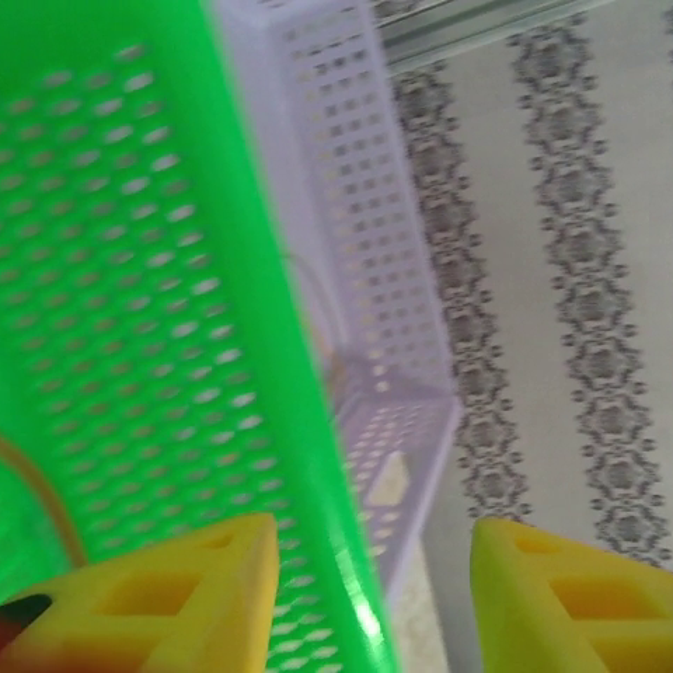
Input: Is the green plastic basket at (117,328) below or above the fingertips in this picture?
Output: The green plastic basket at (117,328) appears above the fingertips in the picture.
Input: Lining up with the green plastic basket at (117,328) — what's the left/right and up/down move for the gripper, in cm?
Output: I'd say 7.9 cm left and 0.1 cm up.
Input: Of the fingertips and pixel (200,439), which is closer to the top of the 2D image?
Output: Pixel (200,439) is nearer the top of the 2D image than the fingertips.
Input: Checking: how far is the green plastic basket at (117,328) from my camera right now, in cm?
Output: 16.9 cm or so.
